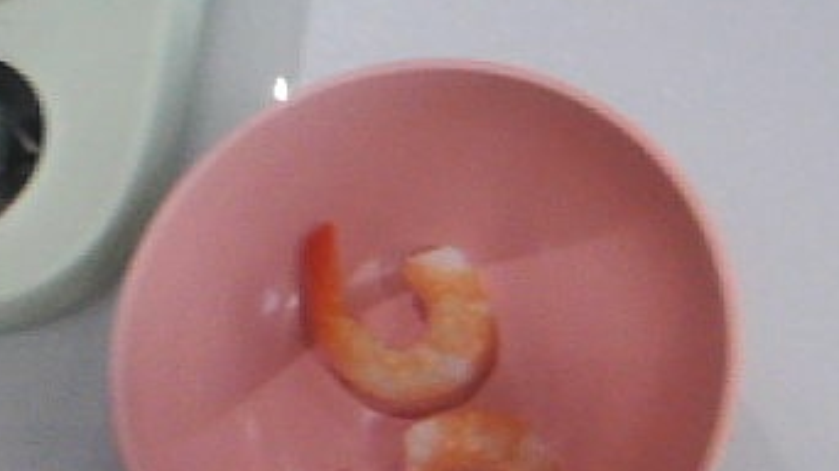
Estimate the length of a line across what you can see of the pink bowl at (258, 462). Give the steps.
Real size ≈ 12.9 cm
Edge pixels: (114, 364), (732, 364)
Size in pixels = 732 - 114 = 618 px
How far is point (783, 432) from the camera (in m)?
0.29
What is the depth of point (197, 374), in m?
0.28
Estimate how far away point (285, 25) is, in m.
0.36
